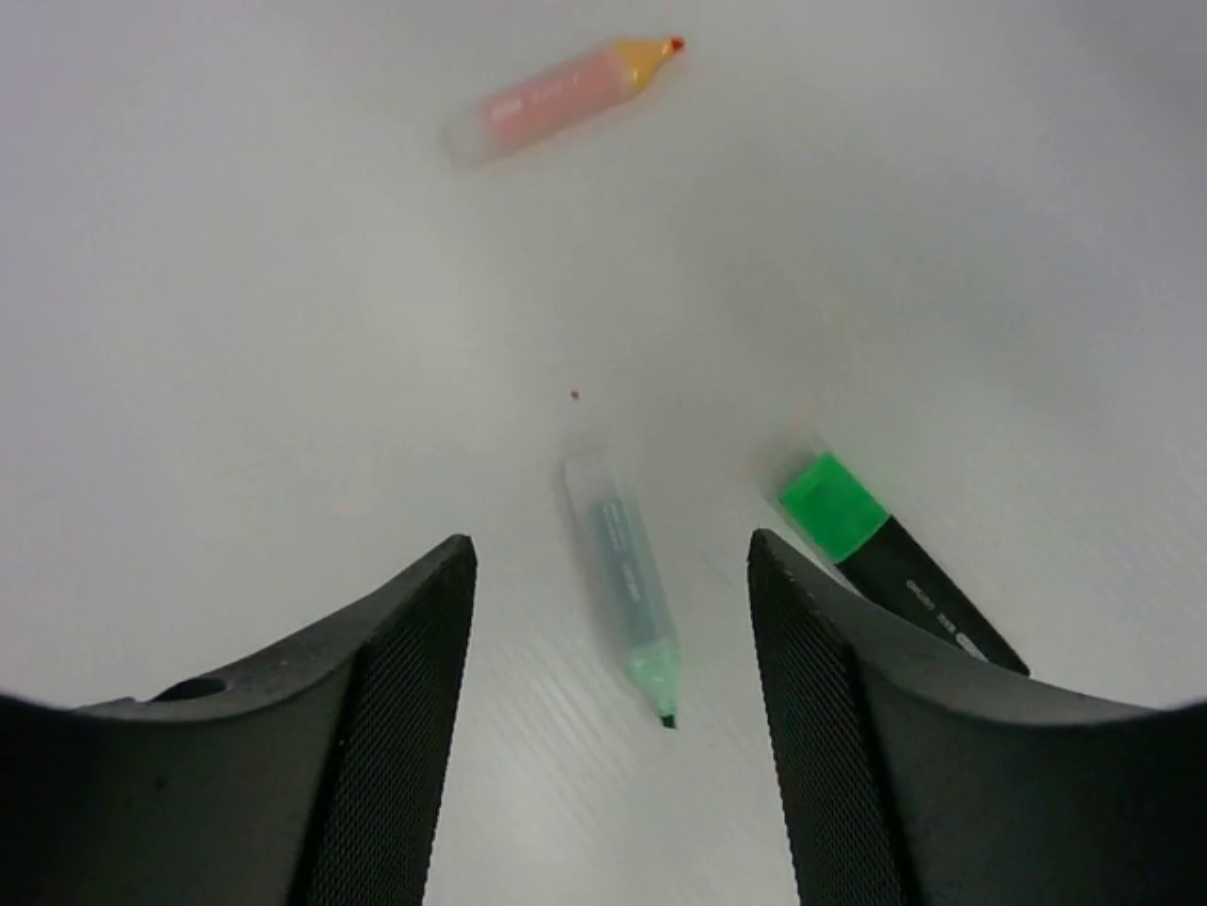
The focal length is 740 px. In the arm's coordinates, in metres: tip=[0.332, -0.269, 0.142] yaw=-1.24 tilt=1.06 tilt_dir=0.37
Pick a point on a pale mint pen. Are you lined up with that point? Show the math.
Pale mint pen: pixel (610, 527)
Spot straight below the gripper: (640, 566)
Error right in the picture ≈ -0.012 m
Error up in the picture ≈ 0.015 m
Picture right, in the arm's axes = (cos(yaw), sin(yaw)) = (cos(-1.24), sin(-1.24)) = (0.325, -0.946)
Picture up, in the arm's axes = (-sin(yaw), cos(yaw)) = (0.946, 0.325)
Move = error right × picture right + error up × picture up = -0.012 × (0.325, -0.946) + 0.015 × (0.946, 0.325) = (0.010, 0.016) m
Goal = tip + move = (0.332, -0.269) + (0.010, 0.016) = (0.342, -0.253) m
Length of the move = √(0.010² + 0.016²) = 0.019 m
Lined up (within 0.02 m)? 0.019 < 0.02, so yes
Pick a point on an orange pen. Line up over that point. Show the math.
Orange pen: pixel (617, 70)
Spot straight below the gripper: (640, 566)
Error right in the picture ≈ -0.005 m
Error up in the picture ≈ 0.196 m
Picture right, in the arm's axes = (cos(yaw), sin(yaw)) = (cos(-1.24), sin(-1.24)) = (0.325, -0.946)
Picture up, in the arm's axes = (-sin(yaw), cos(yaw)) = (0.946, 0.325)
Move = error right × picture right + error up × picture up = -0.005 × (0.325, -0.946) + 0.196 × (0.946, 0.325) = (0.184, 0.068) m
Goal = tip + move = (0.332, -0.269) + (0.184, 0.068) = (0.516, -0.201) m
Length of the move = √(0.184² + 0.068²) = 0.196 m
Lined up to begin with (within 0.02 m)? 0.196 ≥ 0.02, so no
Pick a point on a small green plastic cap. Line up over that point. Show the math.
Small green plastic cap: pixel (826, 501)
Spot straight below the gripper: (640, 566)
Error right in the picture ≈ 0.068 m
Error up in the picture ≈ 0.022 m
Picture right, in the arm's axes = (cos(yaw), sin(yaw)) = (cos(-1.24), sin(-1.24)) = (0.325, -0.946)
Picture up, in the arm's axes = (-sin(yaw), cos(yaw)) = (0.946, 0.325)
Move = error right × picture right + error up × picture up = 0.068 × (0.325, -0.946) + 0.022 × (0.946, 0.325) = (0.043, -0.057) m
Goal = tip + move = (0.332, -0.269) + (0.043, -0.057) = (0.375, -0.326) m
Length of the move = √(0.043² + (-0.057)²) = 0.071 m
Lined up to begin with (within 0.02 m)? 0.071 ≥ 0.02, so no
